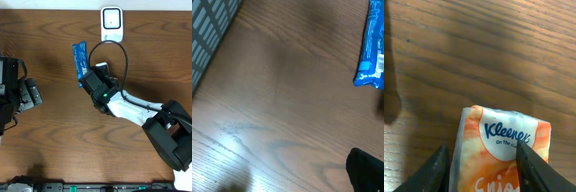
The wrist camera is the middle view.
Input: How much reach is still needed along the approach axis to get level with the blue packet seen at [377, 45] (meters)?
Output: Looks like 0.29 meters.
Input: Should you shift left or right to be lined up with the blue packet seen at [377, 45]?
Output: I'd say right.
